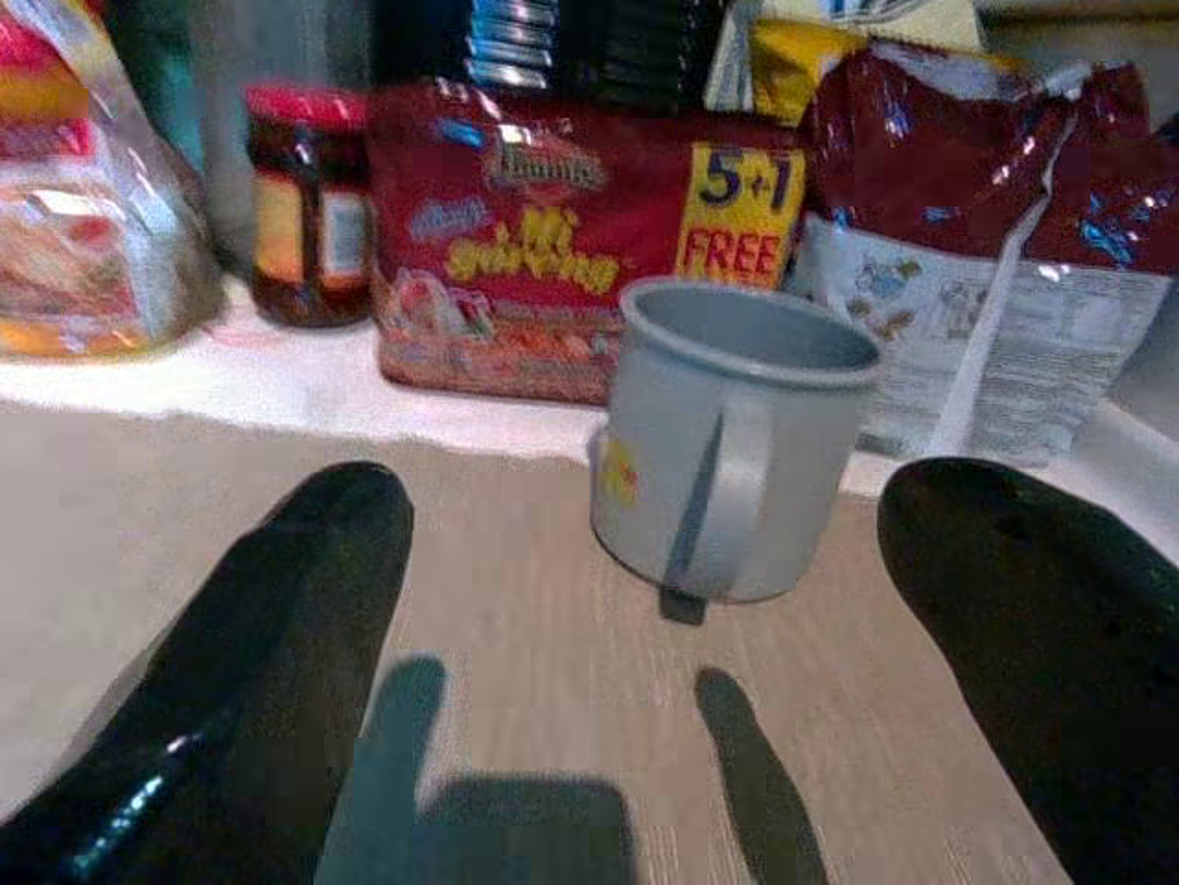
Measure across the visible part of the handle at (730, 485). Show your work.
Real size ≈ 5.4 cm
Edge pixels: (708, 595), (749, 395)
Apparent size = √((749 − 708)² + (595 − 395)²) = 204 px
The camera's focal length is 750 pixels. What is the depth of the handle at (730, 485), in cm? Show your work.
Depth = focal length × real size ÷ apparent size = 750 × 5.4 ÷ 204 = 19.9 cm
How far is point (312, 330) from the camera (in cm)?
36.8
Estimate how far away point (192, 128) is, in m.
0.368
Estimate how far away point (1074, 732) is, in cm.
7.0
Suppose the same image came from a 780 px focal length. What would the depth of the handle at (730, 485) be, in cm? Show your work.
Depth = focal length × real size ÷ apparent size = 780 × 5.4 ÷ 204 = 20.6 cm
